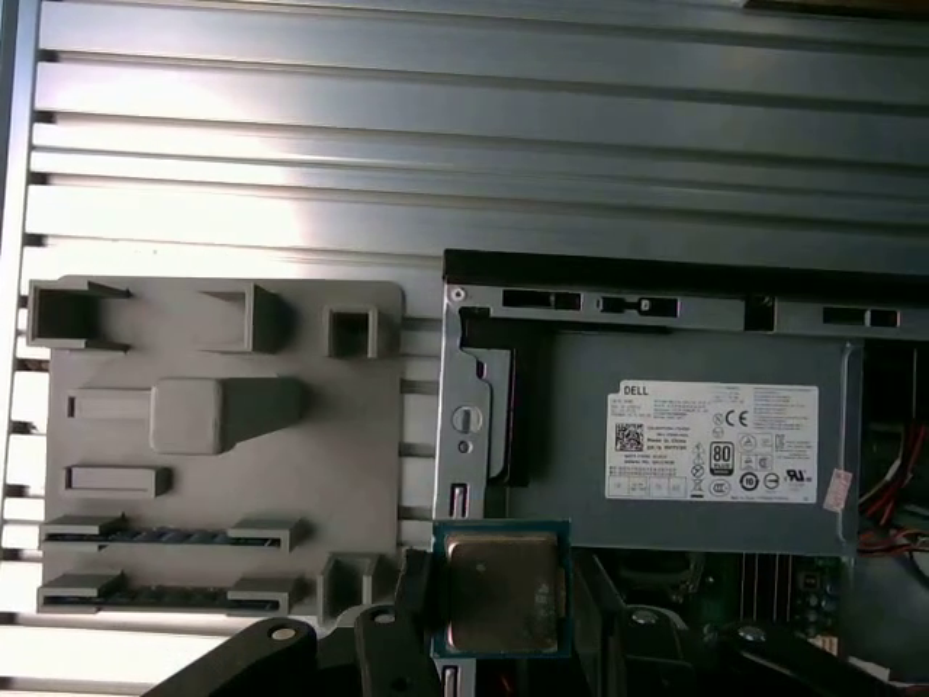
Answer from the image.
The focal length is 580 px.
Q: From this photo, how wide is the power supply?
A: 7.8 cm
Q: So which is further, the grey fixture tray or the cpu?
A: the grey fixture tray
Q: What size is the power supply along its longest edge?
A: 12.1 cm
Q: Tell me the distance between the camera and the power supply.
A: 20.6 cm
